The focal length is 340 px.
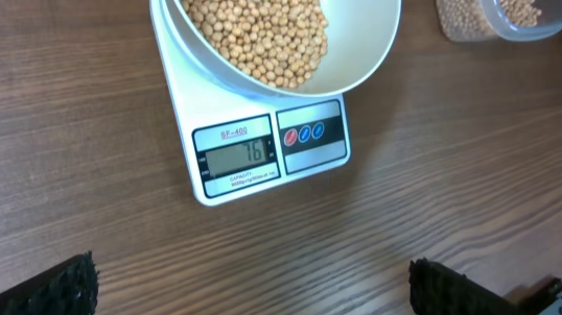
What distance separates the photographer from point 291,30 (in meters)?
0.25

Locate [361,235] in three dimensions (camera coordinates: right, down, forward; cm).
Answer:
(7.9, 7.7, 34.0)

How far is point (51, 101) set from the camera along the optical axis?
0.23 m

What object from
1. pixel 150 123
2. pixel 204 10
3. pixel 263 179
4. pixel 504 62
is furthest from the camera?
pixel 504 62

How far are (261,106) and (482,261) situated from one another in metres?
0.34

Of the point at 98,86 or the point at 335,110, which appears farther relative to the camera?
the point at 335,110

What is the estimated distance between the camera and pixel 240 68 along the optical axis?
0.24 metres

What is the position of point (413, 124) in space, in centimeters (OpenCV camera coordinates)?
(14.4, -3.6, 37.8)

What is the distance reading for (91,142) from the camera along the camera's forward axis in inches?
9.37

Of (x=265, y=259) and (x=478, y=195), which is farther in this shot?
(x=478, y=195)

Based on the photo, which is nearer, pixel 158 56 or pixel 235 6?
pixel 235 6

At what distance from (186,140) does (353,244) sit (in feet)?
0.63

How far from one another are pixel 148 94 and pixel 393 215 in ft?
0.87

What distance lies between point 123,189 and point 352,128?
21.7cm

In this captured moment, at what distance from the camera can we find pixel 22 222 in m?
0.22

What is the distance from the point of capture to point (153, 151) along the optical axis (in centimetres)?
25.7

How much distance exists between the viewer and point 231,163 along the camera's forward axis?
26.7cm

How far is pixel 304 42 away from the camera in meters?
0.26

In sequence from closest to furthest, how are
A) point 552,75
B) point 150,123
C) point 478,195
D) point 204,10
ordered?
point 204,10 < point 150,123 < point 478,195 < point 552,75

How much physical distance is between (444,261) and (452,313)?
344 mm

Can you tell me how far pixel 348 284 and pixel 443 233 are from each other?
137 millimetres

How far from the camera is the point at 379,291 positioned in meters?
0.35

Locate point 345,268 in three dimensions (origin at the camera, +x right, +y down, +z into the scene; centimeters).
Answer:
(6.1, 10.7, 32.9)
